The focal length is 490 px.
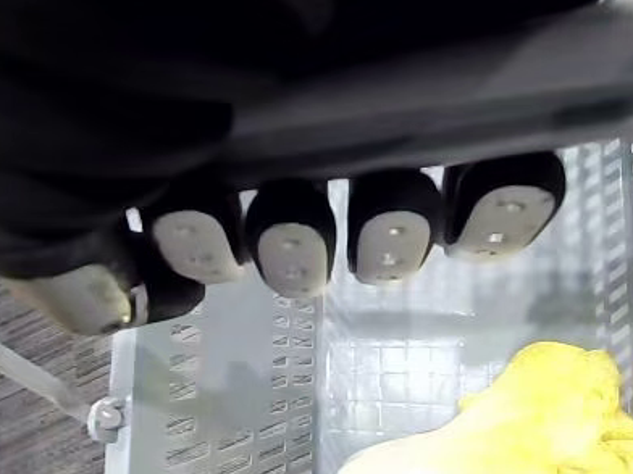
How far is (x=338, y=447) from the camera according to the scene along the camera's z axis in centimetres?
32.7

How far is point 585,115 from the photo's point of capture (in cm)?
6.5

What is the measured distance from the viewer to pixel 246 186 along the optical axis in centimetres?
8.1

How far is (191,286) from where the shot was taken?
0.095 metres

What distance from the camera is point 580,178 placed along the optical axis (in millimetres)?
321

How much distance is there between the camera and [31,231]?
0.066 meters

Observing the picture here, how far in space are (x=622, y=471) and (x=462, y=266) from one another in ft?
0.482

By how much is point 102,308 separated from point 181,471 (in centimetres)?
15.7

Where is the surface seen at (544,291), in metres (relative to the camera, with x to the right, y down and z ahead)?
(0.143, 0.035, 0.315)

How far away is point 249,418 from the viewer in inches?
10.30

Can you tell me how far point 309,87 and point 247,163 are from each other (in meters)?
0.015

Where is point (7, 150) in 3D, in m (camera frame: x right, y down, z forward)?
(-0.036, -0.010, 0.056)

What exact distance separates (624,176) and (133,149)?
31.8cm

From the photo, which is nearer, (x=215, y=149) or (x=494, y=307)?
(x=215, y=149)

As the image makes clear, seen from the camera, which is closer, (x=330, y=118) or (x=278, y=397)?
(x=330, y=118)

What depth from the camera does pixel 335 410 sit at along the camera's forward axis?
33.8 centimetres

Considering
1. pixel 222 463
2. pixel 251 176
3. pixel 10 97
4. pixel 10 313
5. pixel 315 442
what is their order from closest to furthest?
1. pixel 10 97
2. pixel 251 176
3. pixel 222 463
4. pixel 315 442
5. pixel 10 313

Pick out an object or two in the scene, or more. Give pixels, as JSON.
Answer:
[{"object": "yellow leafy vegetable", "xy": [511, 469]}]
